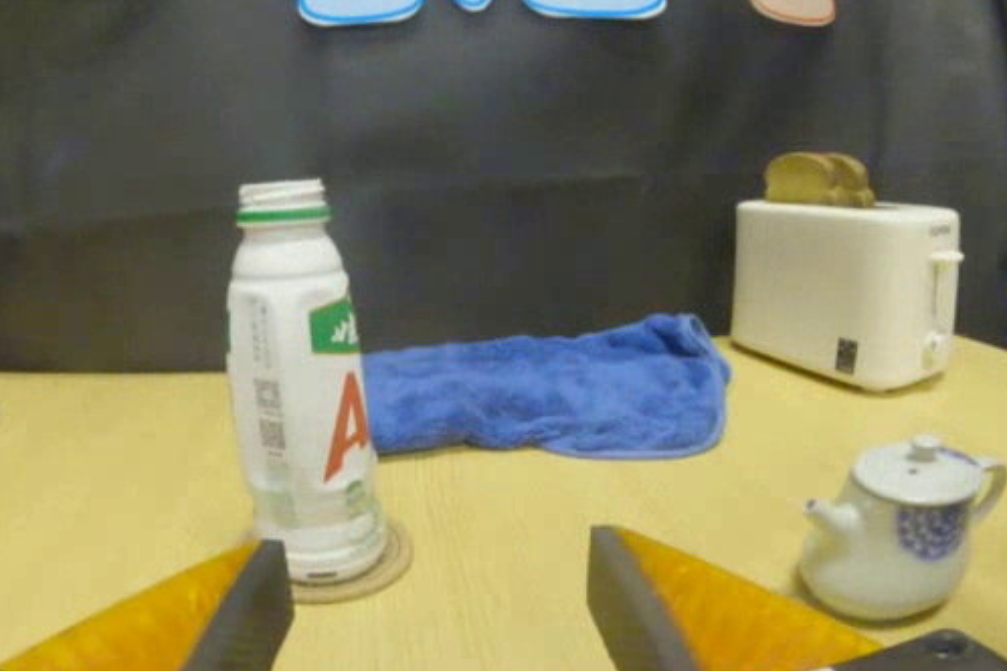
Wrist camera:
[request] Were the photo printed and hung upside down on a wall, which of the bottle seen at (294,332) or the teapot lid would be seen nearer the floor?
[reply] the bottle
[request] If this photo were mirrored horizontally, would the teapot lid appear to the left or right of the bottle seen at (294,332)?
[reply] left
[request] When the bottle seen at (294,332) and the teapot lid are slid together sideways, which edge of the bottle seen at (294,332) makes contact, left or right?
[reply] right
